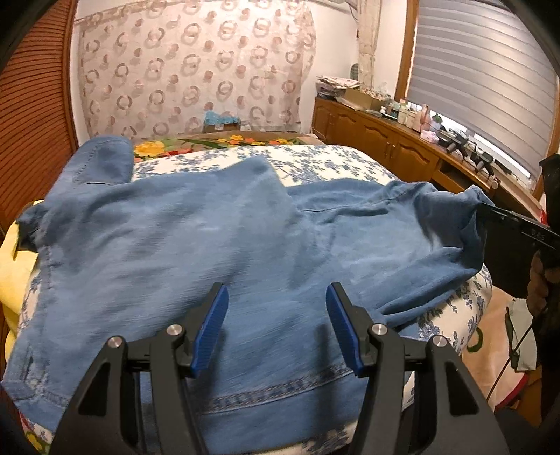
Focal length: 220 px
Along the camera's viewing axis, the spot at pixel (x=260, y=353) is 12.2 cm out.
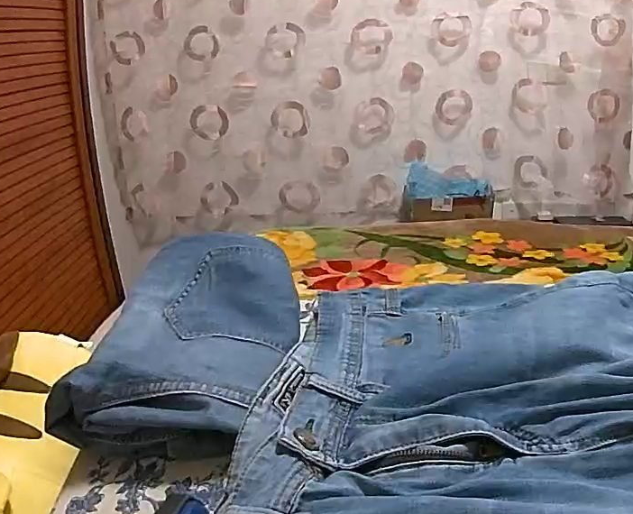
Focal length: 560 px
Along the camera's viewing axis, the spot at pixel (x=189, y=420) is 31.8 cm out.
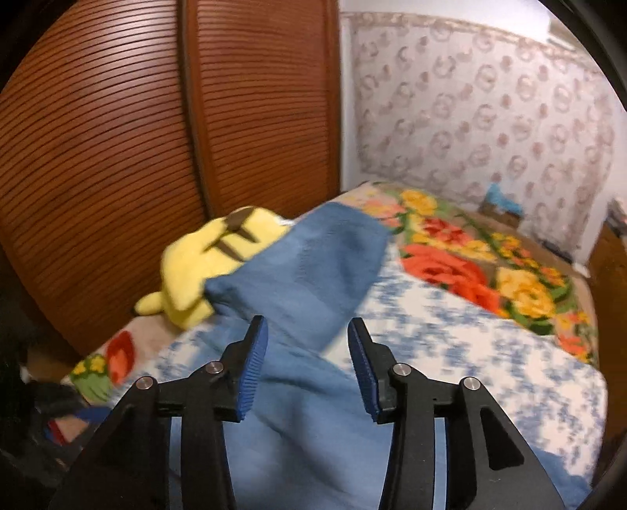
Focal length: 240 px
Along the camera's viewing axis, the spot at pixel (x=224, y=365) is 7.8 cm out.
